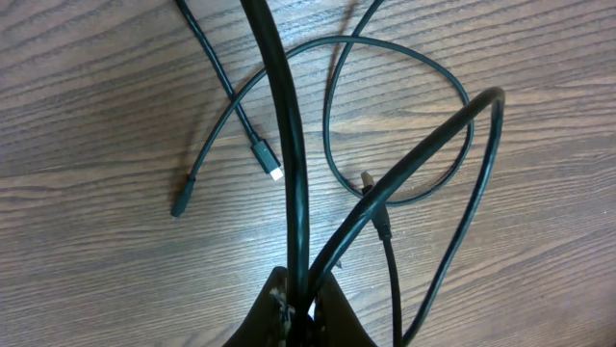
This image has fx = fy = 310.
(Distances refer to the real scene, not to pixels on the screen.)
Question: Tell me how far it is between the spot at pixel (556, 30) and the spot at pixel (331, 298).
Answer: Approximately 28.9 centimetres.

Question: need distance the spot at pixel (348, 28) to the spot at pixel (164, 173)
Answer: Approximately 16.1 centimetres.

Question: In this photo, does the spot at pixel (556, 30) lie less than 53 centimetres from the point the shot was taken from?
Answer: Yes.

